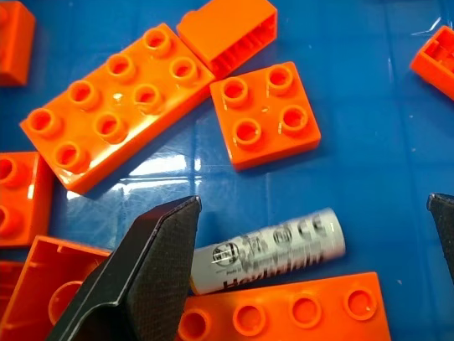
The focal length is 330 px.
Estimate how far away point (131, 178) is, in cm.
11.4
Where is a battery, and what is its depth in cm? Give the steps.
Pixel: (270, 250)
Opposite edges: (258, 230), (272, 275)
Size in the image = √((272 − 258)² + (275 − 230)²) = 47 px
Physical size ≈ 1.4 cm
Distance from the camera = focal length × physical size / size in the image = 330 × 1.4 / 47 = 9.8 cm
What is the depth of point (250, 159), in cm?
10.9
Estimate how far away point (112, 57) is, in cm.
11.4
